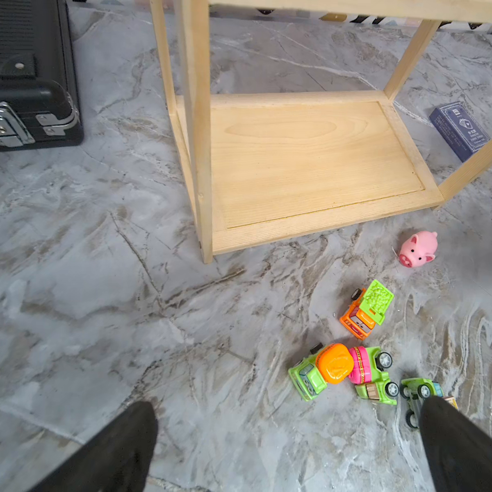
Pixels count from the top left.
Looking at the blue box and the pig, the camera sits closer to the pig.
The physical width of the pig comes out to 3.9 cm.
